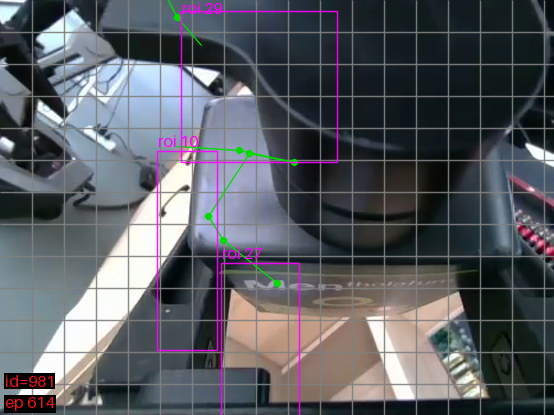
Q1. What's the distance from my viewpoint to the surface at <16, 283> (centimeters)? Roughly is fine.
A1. 129

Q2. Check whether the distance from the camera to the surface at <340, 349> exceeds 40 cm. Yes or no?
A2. Yes.

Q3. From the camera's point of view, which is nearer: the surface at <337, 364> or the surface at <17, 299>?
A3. surface at <337, 364>

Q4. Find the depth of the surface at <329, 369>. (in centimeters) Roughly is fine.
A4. 79

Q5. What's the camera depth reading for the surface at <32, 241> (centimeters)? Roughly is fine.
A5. 146

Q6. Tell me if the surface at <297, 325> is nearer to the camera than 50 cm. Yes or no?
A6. No.

